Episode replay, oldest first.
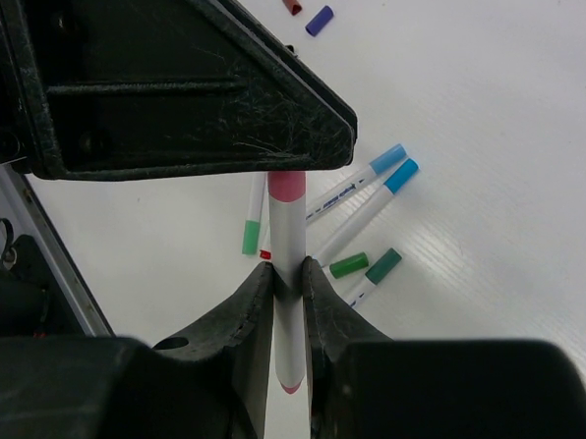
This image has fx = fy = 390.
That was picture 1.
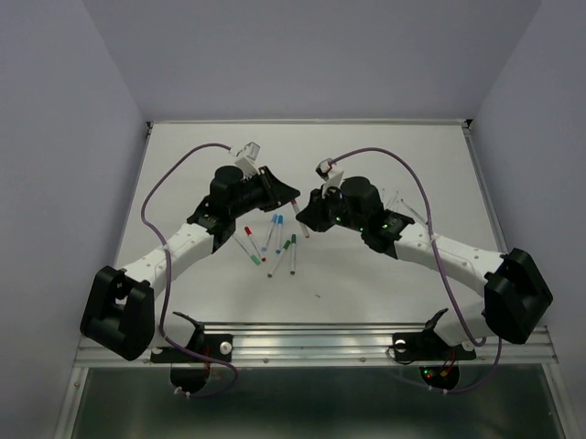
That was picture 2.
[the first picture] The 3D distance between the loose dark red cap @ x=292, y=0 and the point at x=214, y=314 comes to 397 mm.
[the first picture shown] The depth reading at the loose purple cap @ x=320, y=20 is 381 mm.
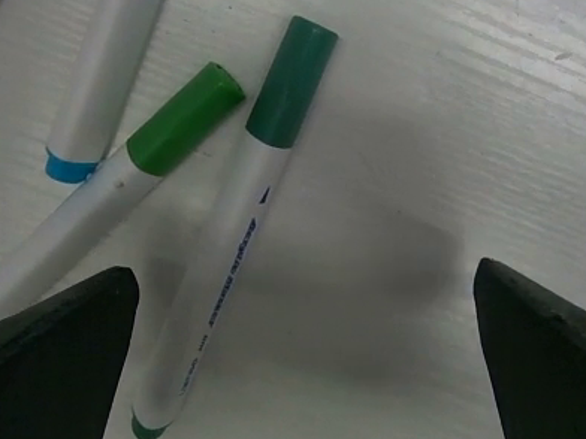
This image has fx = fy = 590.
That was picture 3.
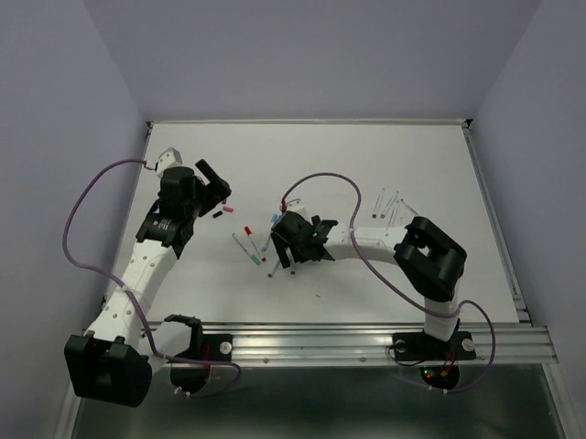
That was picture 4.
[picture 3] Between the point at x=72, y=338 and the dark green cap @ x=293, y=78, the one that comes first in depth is the point at x=72, y=338.
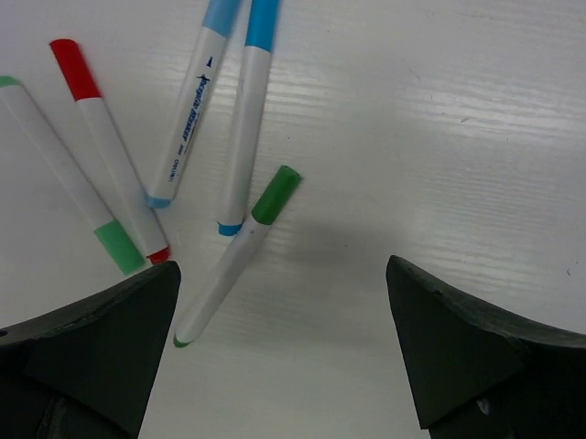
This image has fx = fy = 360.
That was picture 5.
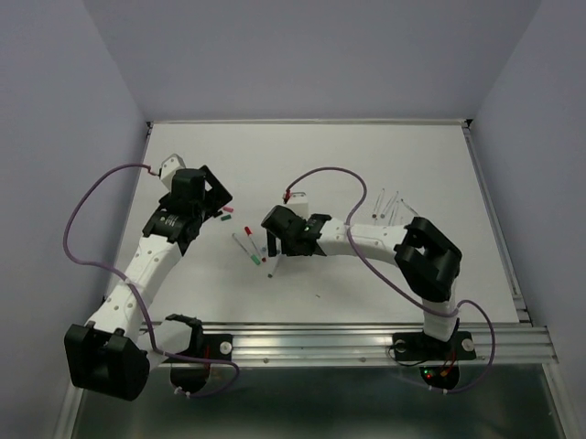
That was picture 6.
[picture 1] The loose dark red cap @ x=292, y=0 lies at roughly 400 mm from the camera.
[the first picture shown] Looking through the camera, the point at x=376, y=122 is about 336 mm away.
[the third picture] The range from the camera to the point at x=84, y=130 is 146 mm.
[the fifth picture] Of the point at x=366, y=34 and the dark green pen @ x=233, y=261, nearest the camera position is the point at x=366, y=34.
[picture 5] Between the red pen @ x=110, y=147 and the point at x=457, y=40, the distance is 177 mm.
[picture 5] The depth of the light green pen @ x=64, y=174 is 194 mm.
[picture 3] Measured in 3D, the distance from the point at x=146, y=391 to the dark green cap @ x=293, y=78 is 98 mm.
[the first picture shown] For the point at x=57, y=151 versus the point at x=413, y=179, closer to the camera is the point at x=57, y=151.
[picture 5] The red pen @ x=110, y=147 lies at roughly 188 mm from the camera.
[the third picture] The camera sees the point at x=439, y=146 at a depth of 151 mm.
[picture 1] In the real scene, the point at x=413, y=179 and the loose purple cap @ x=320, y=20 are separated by 193 mm, point to point.
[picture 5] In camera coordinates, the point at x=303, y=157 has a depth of 181 mm.
